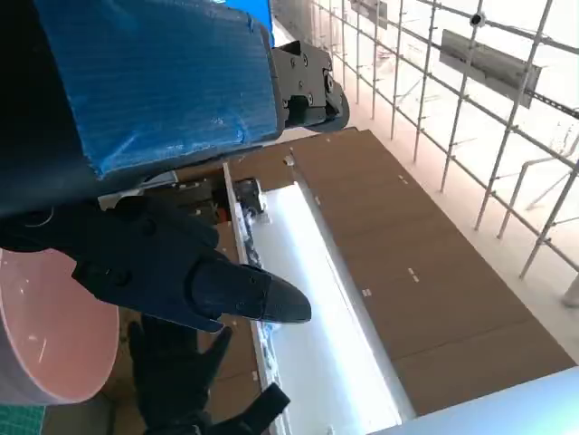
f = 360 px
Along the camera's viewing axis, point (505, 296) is 7.1 ft out.
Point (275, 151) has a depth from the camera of 12.3 ft.
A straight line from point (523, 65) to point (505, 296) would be 5.3 ft long.
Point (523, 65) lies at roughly 8.0 ft from the camera.
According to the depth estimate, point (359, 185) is 10.1 ft from the camera.
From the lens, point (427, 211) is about 9.0 ft away.
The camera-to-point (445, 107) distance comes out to 10.9 ft.
